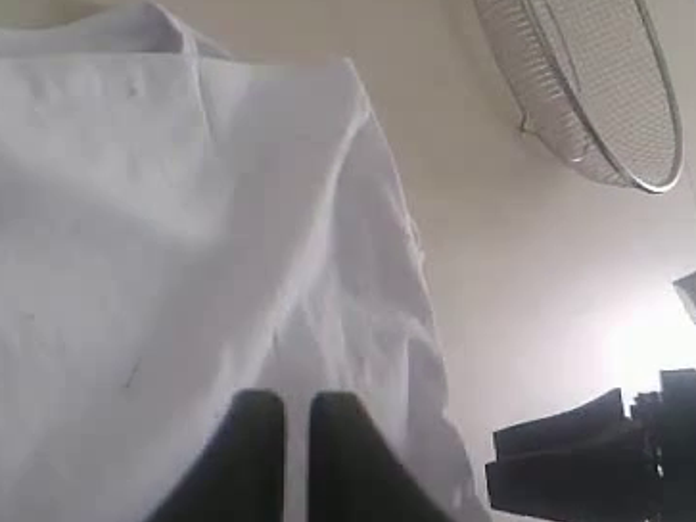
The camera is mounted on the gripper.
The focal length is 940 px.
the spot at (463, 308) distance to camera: 23 inches
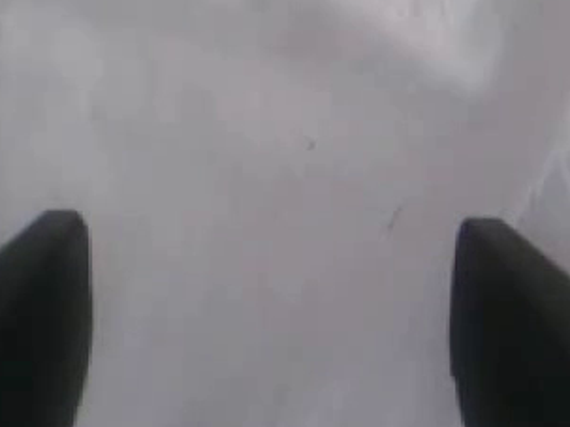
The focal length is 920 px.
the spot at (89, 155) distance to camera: 11 inches
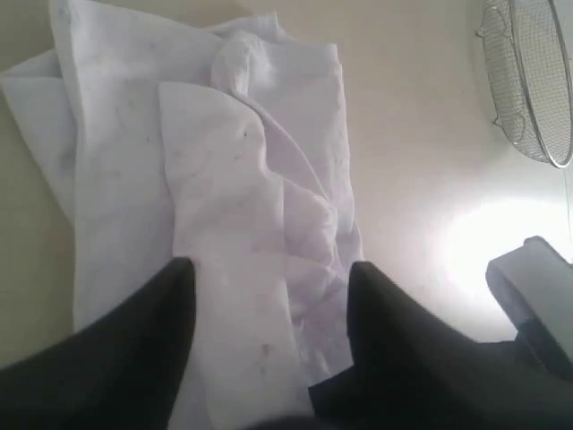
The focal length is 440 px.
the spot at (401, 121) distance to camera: 19 inches
